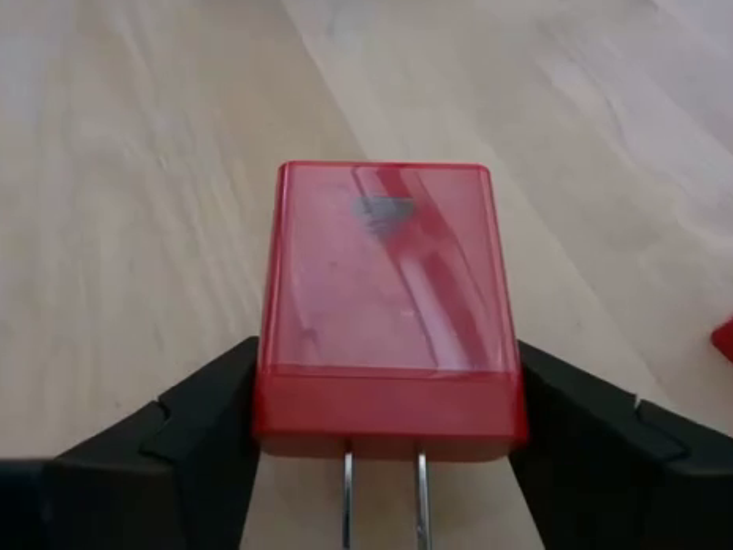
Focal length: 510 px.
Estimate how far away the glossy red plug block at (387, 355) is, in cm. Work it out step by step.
Real size ≈ 4.4 cm
Opposite edges: (259, 355), (519, 355)
Size in the image = 519 − 259 = 260 px
Distance from the camera = focal length × real size ÷ size in the image = 510 × 4.4 ÷ 260 = 8.6 cm
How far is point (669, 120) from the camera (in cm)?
20.4
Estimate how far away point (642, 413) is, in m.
0.069
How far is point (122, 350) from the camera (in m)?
0.129
